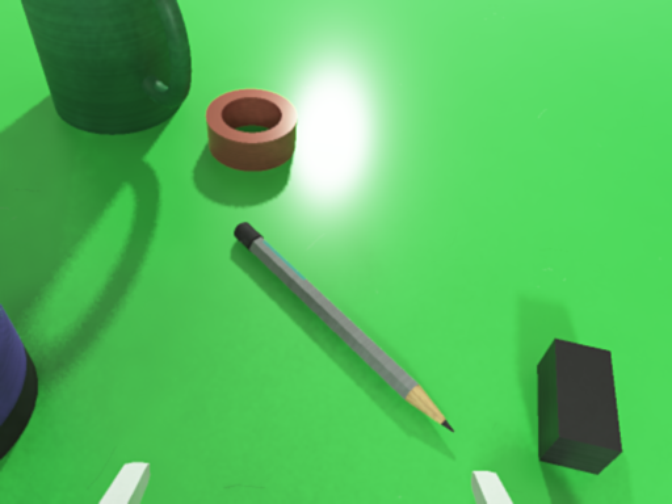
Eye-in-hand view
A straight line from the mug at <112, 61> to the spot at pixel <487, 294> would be 21 centimeters long.
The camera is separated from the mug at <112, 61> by 29 centimeters.
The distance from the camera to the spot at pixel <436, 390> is 23 centimeters.
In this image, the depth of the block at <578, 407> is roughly 21 centimeters.
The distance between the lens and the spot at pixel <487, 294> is 27 centimeters.
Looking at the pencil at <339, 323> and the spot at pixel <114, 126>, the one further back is the spot at pixel <114, 126>.
